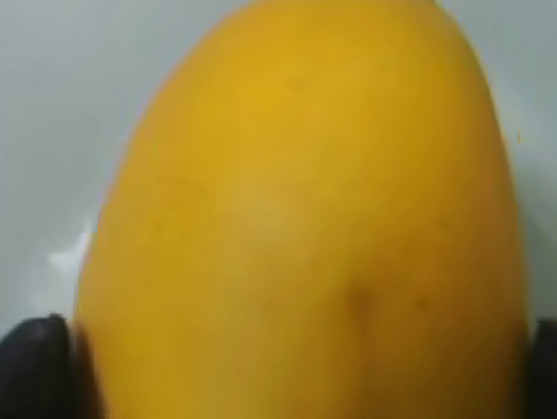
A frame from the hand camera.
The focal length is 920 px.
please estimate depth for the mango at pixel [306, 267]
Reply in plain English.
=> Approximately 3.8 inches.
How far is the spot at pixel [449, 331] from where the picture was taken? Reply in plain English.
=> The camera is 3.9 inches from the spot at pixel [449, 331].
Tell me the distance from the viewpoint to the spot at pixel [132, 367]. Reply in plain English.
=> The camera is 4.0 inches from the spot at pixel [132, 367].
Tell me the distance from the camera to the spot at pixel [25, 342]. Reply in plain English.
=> Close to 4.3 inches.
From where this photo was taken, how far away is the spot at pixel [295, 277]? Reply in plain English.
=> It's 3.8 inches away.
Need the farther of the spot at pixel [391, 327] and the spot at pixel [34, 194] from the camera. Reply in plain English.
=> It's the spot at pixel [34, 194].
